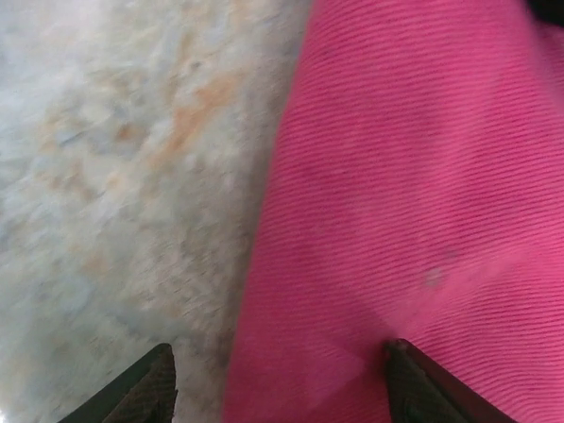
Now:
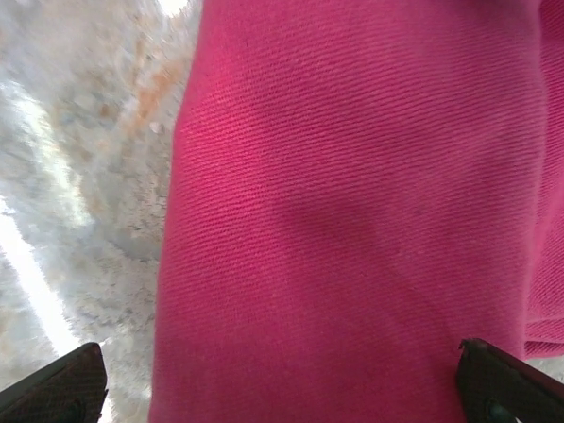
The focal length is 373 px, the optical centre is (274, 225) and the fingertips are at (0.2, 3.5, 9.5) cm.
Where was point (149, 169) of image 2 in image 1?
[176, 217]
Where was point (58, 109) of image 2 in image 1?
[53, 121]
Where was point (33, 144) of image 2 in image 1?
[5, 173]
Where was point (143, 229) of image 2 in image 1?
[158, 298]
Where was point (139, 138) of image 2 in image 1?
[167, 174]
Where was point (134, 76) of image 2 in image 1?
[173, 88]
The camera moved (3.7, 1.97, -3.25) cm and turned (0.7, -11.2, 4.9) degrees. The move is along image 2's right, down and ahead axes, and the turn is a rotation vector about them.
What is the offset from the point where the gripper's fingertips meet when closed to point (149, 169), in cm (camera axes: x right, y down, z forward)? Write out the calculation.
In image 1: (176, 217)
Lens distortion: small
Corrected for the turn = (176, 217) rotated by (-0.7, 11.2, -4.9) degrees = (251, 227)
Parallax in x = 251 - 149 = 102 px
Pixels from centre = 251 - 274 = -23 px
Depth = (focal length * move right - pixels from centre * move ahead) / parallax = (373 * 3.7 - (-23) * (-3.25)) / 102 = (1380.1 - 74.75) / 102 = 1305.35 / 102 = 12.8 cm
Right of the camera = (x - centre x) * depth / focal length = (149 - 274) * 12.8 / 373 = -4.3 cm
Down from the camera = (y - centre y) * depth / focal length = (169 - 225) * 12.8 / 373 = -1.9 cm
From the fingertips = (right, down, depth) - fingertips = (-4.3, -1.9, 12.8) - (0.2, 3.5, 9.5) = (-4.5, -5.4, 3.3) cm
Between the fingers? no
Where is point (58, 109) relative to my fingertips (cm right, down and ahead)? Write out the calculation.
In image 1: (53, 121)
Lens distortion: small
Corrected for the turn = (53, 121) rotated by (-0.7, 11.2, -4.9) degrees = (136, 149)
Parallax in x = 136 - 58 = 78 px
Pixels from centre = 136 - 274 = -138 px
Depth = (focal length * move right - pixels from centre * move ahead) / parallax = (373 * 3.7 - (-138) * (-3.25)) / 78 = (1380.1 - 448.5) / 78 = 931.6 / 78 = 11.9 cm
Right of the camera = (x - centre x) * depth / focal length = (58 - 274) * 11.9 / 373 = -6.9 cm
Down from the camera = (y - centre y) * depth / focal length = (109 - 225) * 11.9 / 373 = -3.7 cm
From the fingertips = (right, down, depth) - fingertips = (-6.9, -3.7, 11.9) - (0.2, 3.5, 9.5) = (-7.1, -7.2, 2.4) cm
Between the fingers? no
